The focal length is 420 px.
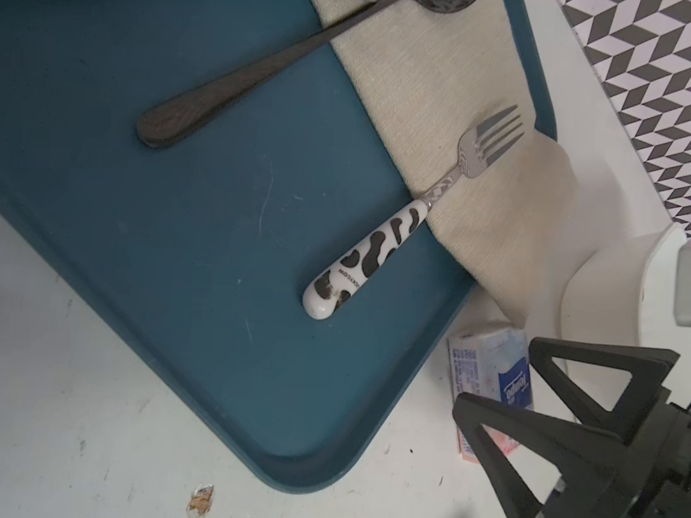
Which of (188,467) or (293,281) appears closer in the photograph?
(188,467)

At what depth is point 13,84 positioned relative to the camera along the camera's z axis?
0.13 m

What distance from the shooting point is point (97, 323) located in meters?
0.14

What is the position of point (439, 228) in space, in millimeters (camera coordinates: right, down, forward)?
(54, -14, 240)

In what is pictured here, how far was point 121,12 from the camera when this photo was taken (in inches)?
6.03

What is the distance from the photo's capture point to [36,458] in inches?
4.96

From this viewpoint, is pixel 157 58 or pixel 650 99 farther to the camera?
pixel 650 99

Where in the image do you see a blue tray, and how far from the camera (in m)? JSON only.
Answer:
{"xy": [121, 188], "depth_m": 0.147}

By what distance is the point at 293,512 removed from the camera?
180 millimetres

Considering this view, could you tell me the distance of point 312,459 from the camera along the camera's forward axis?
18.3 centimetres

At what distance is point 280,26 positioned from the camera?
0.19m

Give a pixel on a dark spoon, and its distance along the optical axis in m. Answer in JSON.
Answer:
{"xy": [284, 56], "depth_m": 0.185}

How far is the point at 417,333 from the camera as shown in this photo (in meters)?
0.23

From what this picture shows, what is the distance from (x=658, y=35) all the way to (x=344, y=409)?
44.9 centimetres

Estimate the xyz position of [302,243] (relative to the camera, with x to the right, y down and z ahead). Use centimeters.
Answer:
(-1.8, -0.5, 19.1)

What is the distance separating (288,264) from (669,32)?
0.44 m

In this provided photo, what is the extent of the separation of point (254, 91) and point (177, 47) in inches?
1.20

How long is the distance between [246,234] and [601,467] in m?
0.17

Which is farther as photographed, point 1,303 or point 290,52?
point 290,52
